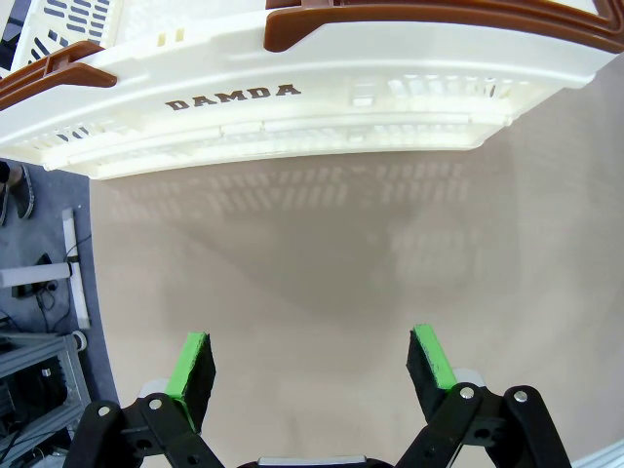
Where along the depth axis is the point at (x=606, y=142), counting from the camera? Reply in plain English. I'd say 27.3 centimeters.
How far back from the lens is the point at (x=343, y=172)? Reply in plain English. It's about 29.7 centimeters away.
Hey, which is nearer the camera, the point at (x=287, y=447) or the point at (x=546, y=66)? Reply in plain English. the point at (x=546, y=66)
Estimate the camera's range to the point at (x=52, y=274). Reply in plain English. Around 107.3 centimeters.
Depth to the point at (x=216, y=321), please. Reply in plain English. I'd say 30.7 centimeters.
Could you tell me how far apart the point at (x=287, y=447) and the point at (x=343, y=172) really are? Reply in plain English. approx 26.5 centimeters
How far are the point at (x=52, y=274) and the point at (x=546, y=66) from each other? Reply in plain English. ~145.1 centimeters
What's the depth of the point at (x=573, y=175) in this frame? Reply in plain English. It's about 27.8 centimeters away.
